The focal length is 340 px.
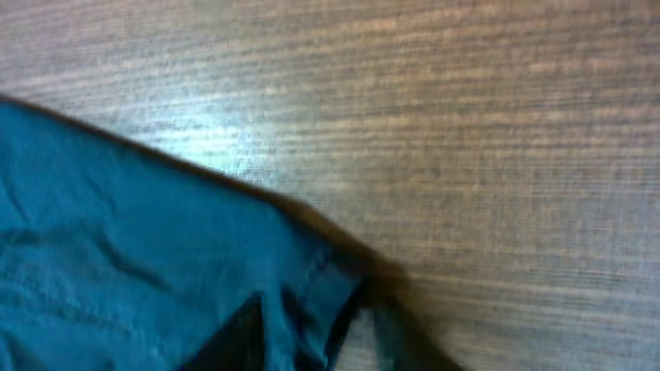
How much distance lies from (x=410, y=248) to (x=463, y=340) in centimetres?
2.9

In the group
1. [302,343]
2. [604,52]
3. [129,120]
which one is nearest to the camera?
[604,52]

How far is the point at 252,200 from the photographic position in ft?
0.354

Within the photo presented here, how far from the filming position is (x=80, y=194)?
12.8 cm

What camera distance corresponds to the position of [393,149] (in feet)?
0.309

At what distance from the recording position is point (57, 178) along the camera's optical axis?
0.432ft

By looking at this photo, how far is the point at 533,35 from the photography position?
81 mm

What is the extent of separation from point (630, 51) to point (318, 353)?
0.365 ft

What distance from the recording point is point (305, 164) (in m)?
0.103

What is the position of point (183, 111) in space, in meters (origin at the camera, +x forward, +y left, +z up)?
(0.116, 0.050, 0.025)

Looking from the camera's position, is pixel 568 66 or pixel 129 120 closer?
pixel 568 66

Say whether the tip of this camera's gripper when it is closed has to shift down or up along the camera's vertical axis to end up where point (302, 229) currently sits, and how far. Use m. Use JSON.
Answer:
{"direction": "up", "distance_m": 0.021}

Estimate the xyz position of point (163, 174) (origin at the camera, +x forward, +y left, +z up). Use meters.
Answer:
(0.116, 0.057, 0.003)

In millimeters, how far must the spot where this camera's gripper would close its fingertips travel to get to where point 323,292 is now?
4

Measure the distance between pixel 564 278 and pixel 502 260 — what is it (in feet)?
0.048

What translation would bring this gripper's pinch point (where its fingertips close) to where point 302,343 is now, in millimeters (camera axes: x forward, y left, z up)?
(6, 7, -14)

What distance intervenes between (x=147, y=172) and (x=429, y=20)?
0.103m

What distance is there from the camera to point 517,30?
8.2 centimetres

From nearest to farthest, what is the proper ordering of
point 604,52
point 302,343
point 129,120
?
point 604,52 < point 302,343 < point 129,120

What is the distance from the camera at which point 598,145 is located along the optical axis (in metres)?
0.079

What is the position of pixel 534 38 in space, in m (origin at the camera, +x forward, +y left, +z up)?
(0.081, -0.051, 0.036)

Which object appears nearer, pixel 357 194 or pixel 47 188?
pixel 357 194

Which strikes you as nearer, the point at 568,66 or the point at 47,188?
the point at 568,66

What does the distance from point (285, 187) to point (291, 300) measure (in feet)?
0.114

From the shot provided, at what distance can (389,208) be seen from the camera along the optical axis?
9.6 cm

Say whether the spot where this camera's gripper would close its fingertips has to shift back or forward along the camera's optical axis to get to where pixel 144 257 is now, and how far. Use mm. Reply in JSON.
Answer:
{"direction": "forward", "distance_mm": 26}

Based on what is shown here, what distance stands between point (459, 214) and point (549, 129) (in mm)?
30
